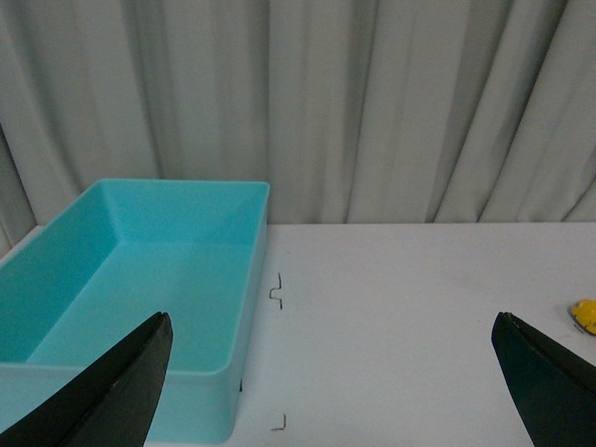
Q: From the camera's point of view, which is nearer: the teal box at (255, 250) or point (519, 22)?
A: Closer: the teal box at (255, 250)
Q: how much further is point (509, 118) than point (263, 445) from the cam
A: Estimated 19.6 cm.
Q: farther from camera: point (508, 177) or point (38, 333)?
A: Point (508, 177) lies farther out.
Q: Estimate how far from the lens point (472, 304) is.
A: Roughly 50.2 cm from the viewpoint.
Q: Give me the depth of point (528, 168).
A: I'd say 57.4 cm.
